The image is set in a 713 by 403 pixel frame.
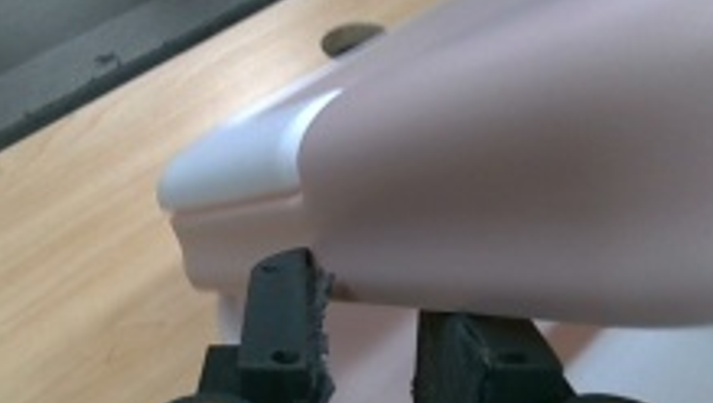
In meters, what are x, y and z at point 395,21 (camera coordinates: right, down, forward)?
(0.026, -0.126, 0.515)

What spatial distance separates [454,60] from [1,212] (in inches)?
14.68

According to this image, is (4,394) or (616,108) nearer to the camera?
(616,108)

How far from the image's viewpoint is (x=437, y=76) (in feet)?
0.273

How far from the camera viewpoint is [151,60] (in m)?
1.569

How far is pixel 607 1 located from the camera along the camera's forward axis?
7.1cm

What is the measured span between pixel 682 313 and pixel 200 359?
0.875ft

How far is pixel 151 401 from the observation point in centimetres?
29.6

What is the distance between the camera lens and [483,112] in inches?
3.09

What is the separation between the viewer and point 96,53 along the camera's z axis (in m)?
1.593

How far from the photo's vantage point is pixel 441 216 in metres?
0.088

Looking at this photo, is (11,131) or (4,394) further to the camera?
(11,131)

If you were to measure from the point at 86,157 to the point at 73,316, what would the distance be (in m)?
0.124

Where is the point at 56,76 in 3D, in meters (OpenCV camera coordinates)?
(-0.662, -0.276, 1.537)

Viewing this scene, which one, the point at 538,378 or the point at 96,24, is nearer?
the point at 538,378

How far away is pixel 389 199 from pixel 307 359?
0.084ft

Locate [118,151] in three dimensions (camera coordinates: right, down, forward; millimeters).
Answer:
(-145, -31, 424)

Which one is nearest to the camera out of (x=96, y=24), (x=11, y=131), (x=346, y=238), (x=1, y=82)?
(x=346, y=238)

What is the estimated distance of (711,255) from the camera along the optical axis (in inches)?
2.76

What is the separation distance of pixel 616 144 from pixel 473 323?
2.8 cm

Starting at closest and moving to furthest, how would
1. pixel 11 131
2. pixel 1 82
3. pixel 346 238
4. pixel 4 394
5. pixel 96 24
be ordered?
pixel 346 238, pixel 4 394, pixel 11 131, pixel 1 82, pixel 96 24

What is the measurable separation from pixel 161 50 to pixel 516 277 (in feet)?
5.310

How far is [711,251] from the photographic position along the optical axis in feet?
0.229
